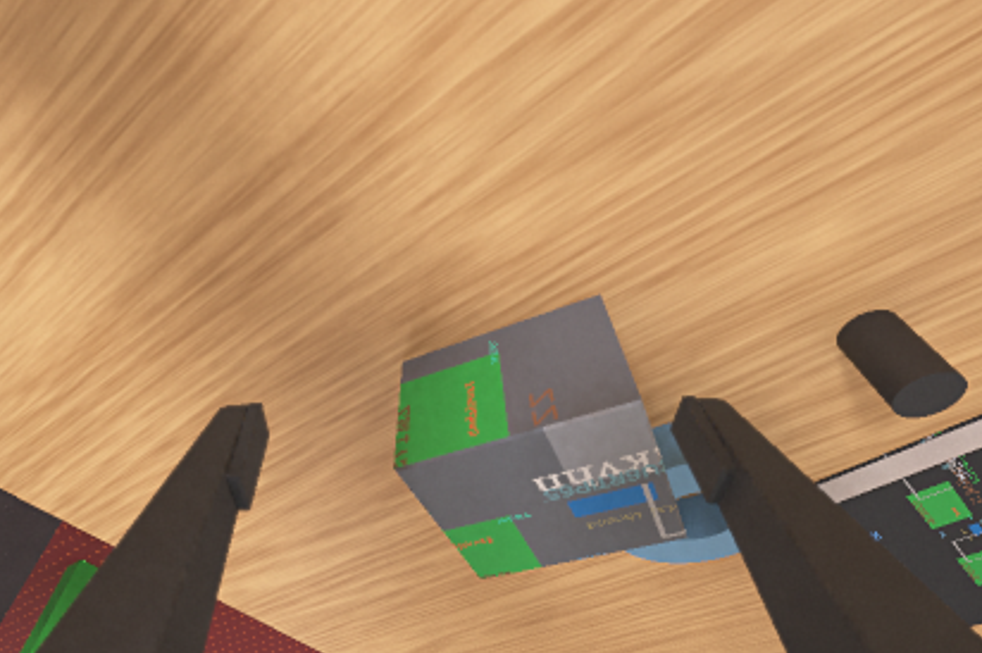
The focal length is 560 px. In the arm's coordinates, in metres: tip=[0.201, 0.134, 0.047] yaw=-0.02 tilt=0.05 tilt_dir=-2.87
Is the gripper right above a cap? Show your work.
Cap: at (899, 365)
Spot straight below the gripper: (459, 213)
Offset right in the picture ≈ 0.126 m
Offset up in the picture ≈ -0.034 m
Picture right, in the arm's axes = (cos(yaw), sin(yaw)) = (cos(-0.02), sin(-0.02)) = (1.000, -0.020)
Picture up, in the arm's axes = (-sin(yaw), cos(yaw)) = (0.020, 1.000)
Move = offset right × picture right + offset up × picture up = 0.126 × (1.000, -0.020) + (-0.034) × (0.020, 1.000) = (0.125, -0.037) m
Target = tip + move = (0.201, 0.134) + (0.125, -0.037) = (0.326, 0.097) m
Distance to move = √(0.125² + (-0.037)²) = 0.130 m
Lined up (within 0.02 m)? 0.130 ≥ 0.02, so no
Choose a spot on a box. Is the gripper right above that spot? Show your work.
Box: at (535, 444)
Spot straight below the gripper: (459, 213)
Offset right in the picture ≈ 0.021 m
Offset up in the picture ≈ -0.044 m
Picture right, in the arm's axes = (cos(yaw), sin(yaw)) = (cos(-0.02), sin(-0.02)) = (1.000, -0.020)
Picture up, in the arm's axes = (-sin(yaw), cos(yaw)) = (0.020, 1.000)
Move = offset right × picture right + offset up × picture up = 0.021 × (1.000, -0.020) + (-0.044) × (0.020, 1.000) = (0.020, -0.044) m
Target = tip + move = (0.201, 0.134) + (0.020, -0.044) = (0.221, 0.090) m
Distance to move = √(0.020² + (-0.044)²) = 0.048 m
Lined up (within 0.02 m)? 0.048 ≥ 0.02, so no
